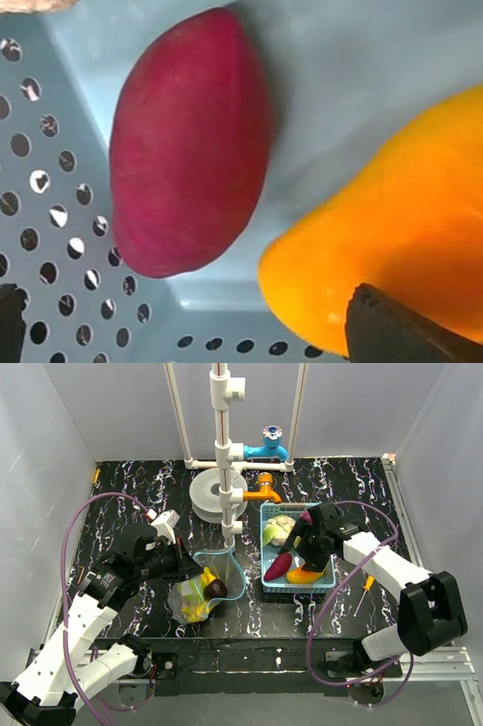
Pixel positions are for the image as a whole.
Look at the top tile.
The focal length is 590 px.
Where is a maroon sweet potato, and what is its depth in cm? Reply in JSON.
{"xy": [190, 146], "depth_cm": 16.3}
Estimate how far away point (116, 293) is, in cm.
24.6
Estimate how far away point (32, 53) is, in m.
0.215
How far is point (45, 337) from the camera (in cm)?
22.9
